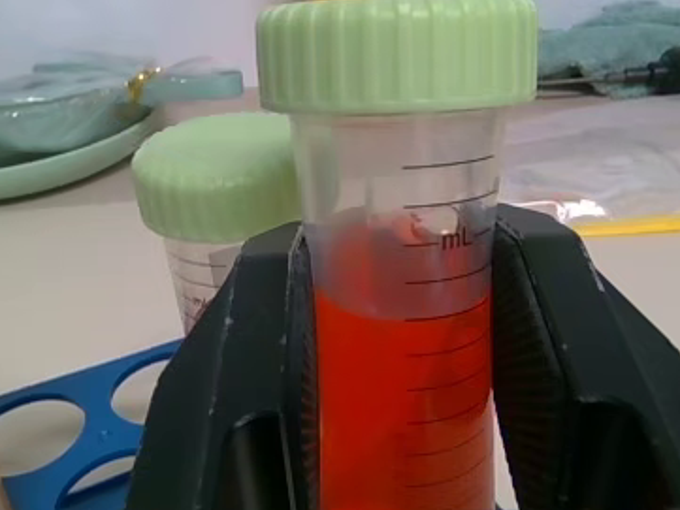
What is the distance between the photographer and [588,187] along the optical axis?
37.6 cm

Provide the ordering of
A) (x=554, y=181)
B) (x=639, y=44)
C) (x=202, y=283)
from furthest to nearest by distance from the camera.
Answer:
(x=639, y=44) → (x=554, y=181) → (x=202, y=283)

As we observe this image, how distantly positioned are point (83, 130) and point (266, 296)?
379 mm

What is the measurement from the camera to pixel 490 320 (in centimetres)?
9.5

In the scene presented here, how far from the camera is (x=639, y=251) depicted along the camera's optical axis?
32.7cm

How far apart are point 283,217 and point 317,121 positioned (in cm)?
4.2

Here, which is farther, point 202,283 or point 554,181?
point 554,181

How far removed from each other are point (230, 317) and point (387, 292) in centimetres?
2.0

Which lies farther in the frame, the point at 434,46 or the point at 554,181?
the point at 554,181

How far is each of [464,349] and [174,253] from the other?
0.206 ft

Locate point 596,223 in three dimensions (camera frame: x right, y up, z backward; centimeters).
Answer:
(11.9, 1.5, -34.6)

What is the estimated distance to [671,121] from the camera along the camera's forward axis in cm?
44.8

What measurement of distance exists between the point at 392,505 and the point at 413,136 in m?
0.049

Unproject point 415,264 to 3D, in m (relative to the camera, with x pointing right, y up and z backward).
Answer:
(0.009, -0.001, -0.086)

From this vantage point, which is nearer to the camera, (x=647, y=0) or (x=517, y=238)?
(x=517, y=238)

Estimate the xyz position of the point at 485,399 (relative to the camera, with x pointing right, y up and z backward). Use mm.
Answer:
(19, -19, -98)

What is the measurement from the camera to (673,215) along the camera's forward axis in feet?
1.139

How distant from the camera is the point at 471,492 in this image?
0.102 m

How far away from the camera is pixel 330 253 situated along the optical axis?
0.092 m

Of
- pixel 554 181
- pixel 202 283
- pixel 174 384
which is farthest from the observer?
pixel 554 181

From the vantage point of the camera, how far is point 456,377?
93 millimetres

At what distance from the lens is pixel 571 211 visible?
35.3 cm
